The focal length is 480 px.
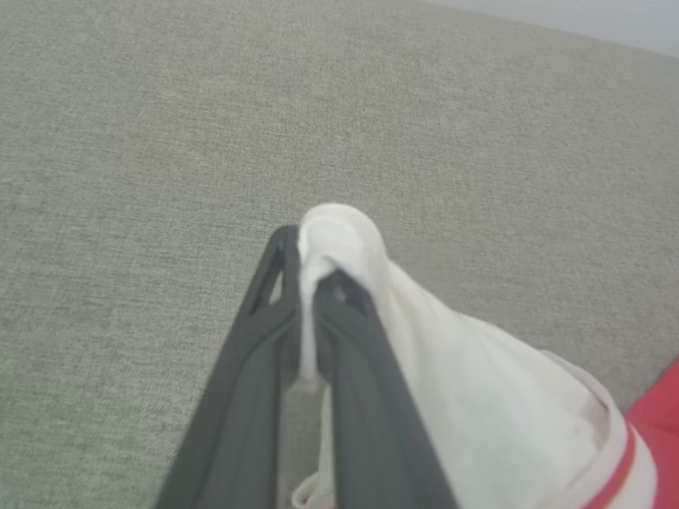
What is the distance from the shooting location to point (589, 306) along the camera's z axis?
22.2 cm

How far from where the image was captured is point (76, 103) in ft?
0.769

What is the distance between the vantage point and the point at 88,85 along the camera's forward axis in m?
0.244

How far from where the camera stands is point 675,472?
0.602ft

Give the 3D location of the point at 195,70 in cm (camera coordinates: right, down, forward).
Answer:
(-8.3, -10.6, 26.6)

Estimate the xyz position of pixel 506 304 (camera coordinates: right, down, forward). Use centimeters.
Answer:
(7.3, 2.1, 21.4)

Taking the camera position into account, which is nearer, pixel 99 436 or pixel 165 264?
pixel 99 436

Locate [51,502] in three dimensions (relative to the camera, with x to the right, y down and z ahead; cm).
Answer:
(-8.6, 7.4, 14.8)

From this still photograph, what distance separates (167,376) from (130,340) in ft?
0.064

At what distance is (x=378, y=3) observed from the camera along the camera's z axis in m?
0.377

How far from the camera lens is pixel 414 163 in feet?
0.829

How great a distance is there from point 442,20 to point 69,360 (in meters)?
0.354

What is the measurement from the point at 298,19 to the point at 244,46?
6.1 centimetres

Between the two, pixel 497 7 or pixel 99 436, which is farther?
pixel 497 7

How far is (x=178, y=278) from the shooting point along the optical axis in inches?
7.55

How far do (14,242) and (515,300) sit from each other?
0.687 ft

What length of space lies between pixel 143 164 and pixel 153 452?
0.409 feet

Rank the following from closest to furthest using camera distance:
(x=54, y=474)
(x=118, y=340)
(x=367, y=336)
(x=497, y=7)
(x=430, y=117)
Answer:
(x=367, y=336), (x=54, y=474), (x=118, y=340), (x=430, y=117), (x=497, y=7)

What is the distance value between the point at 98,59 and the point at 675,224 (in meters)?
0.335

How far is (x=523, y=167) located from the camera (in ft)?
0.877

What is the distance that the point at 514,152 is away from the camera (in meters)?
0.274

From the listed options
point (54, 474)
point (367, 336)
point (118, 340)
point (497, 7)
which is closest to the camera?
point (367, 336)

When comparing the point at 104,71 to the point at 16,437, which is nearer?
the point at 16,437
